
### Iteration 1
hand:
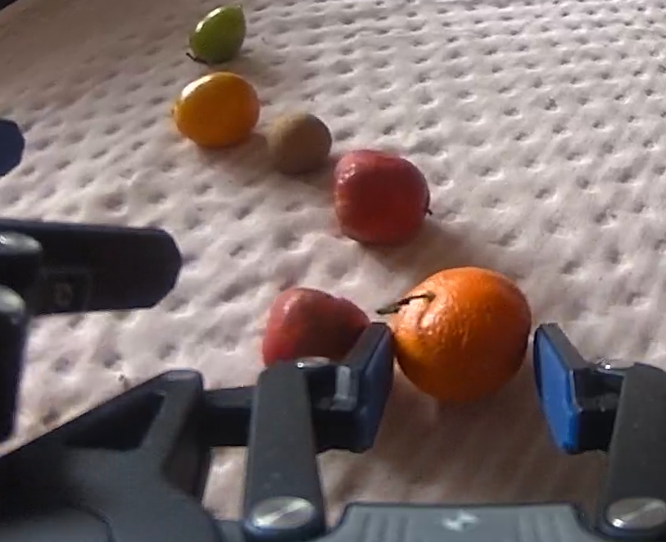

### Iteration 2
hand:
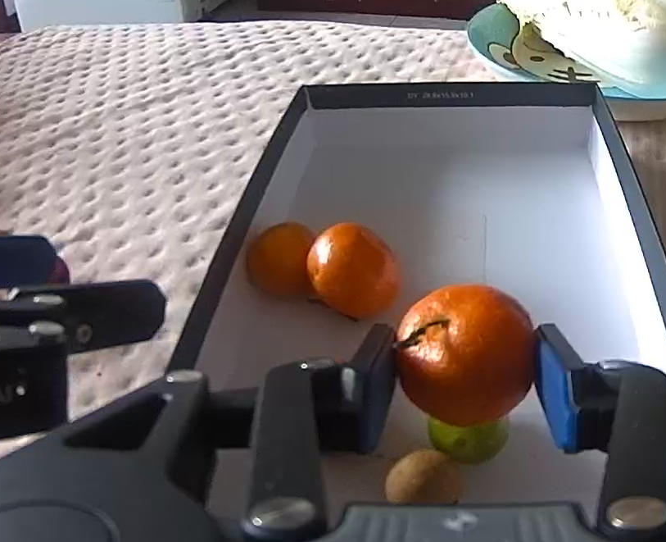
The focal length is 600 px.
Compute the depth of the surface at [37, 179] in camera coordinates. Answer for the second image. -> about 38.7 cm
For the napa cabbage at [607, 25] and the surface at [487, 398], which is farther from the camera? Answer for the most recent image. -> the napa cabbage at [607, 25]
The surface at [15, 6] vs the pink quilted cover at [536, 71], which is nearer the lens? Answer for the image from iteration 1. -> the pink quilted cover at [536, 71]
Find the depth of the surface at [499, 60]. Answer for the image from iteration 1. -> about 29.9 cm
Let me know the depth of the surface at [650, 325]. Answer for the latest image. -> about 21.3 cm
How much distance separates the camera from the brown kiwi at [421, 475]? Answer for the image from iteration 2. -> about 17.8 cm
